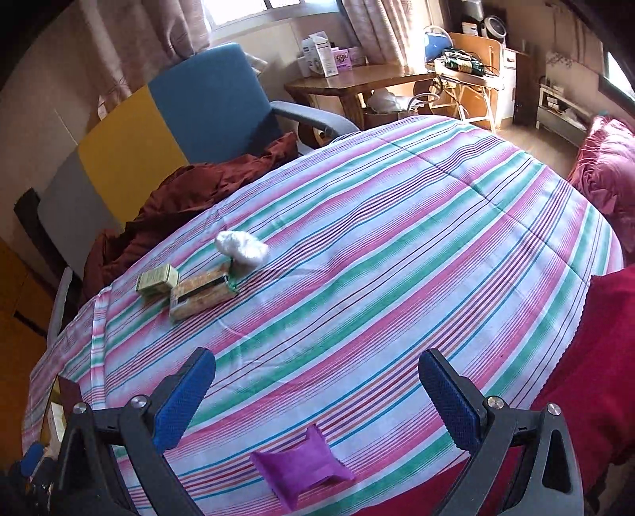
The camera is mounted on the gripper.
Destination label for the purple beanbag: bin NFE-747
Input: Find the distance between the spot at (420, 368) and the camera. Tell me briefly.
Output: 106mm, roughly.
Input: Estimate how far the white wad at (242, 246) lies from the spot at (397, 110) in the physical scene. Answer in a sentence.
Output: I get 874mm.
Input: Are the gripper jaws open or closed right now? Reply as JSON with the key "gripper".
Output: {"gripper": "open"}
Input: Distance of the white wad at (242, 246) from the lens? Answer in a sentence.
Output: I'd say 280mm.
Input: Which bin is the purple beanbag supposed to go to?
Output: The purple beanbag should go to bin NFE-747.
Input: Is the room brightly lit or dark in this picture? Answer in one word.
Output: Bright
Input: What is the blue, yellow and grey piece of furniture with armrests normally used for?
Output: It is a chair, normally used for sitting on.
